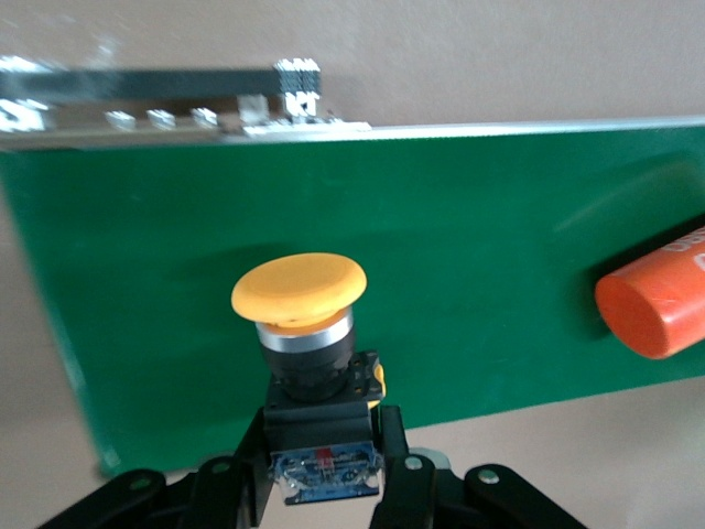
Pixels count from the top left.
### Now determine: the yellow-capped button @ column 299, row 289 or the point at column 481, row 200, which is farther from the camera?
The point at column 481, row 200 is farther.

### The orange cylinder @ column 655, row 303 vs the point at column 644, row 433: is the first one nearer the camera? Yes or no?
yes

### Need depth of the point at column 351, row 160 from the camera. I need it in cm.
16.4 cm.

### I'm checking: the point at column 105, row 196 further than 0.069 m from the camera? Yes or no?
yes

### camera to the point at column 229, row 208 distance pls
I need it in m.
It's roughly 0.162 m from the lens.

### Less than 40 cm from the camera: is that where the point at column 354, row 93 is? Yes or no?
yes

